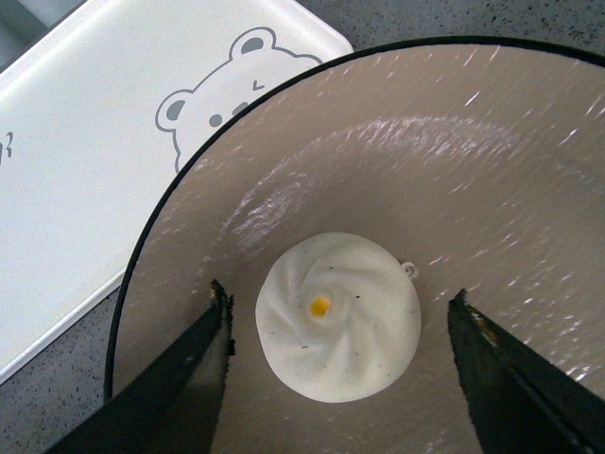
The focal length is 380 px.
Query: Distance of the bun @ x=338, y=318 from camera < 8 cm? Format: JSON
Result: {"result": false}
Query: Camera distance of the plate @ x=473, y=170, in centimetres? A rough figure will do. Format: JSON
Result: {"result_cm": 15}
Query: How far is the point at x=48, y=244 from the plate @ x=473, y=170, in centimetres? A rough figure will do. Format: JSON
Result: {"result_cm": 27}
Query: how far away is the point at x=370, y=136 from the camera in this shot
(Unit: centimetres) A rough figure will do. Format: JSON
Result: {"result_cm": 16}
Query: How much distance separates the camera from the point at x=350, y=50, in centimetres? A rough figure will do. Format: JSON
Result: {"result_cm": 21}
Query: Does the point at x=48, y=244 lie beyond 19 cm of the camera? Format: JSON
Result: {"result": true}
